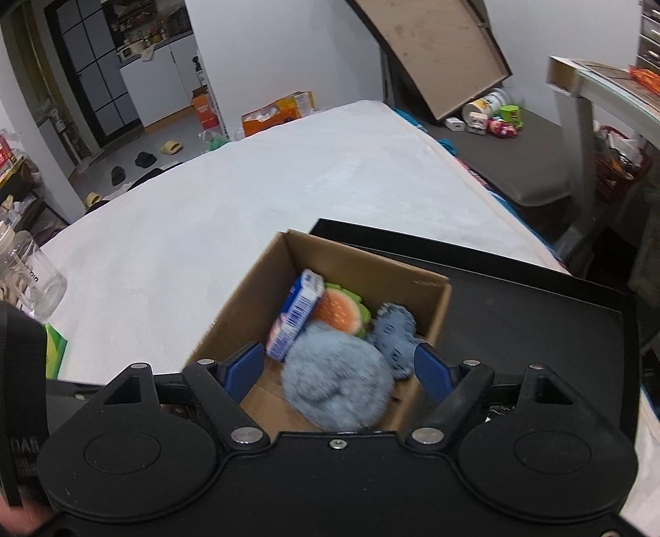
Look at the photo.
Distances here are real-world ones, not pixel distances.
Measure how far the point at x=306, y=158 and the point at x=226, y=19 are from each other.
1073 mm.

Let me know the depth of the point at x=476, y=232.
343 mm.

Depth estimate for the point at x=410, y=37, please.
506 mm.

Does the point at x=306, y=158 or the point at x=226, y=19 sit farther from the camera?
The point at x=226, y=19.

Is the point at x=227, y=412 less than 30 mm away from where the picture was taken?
No.

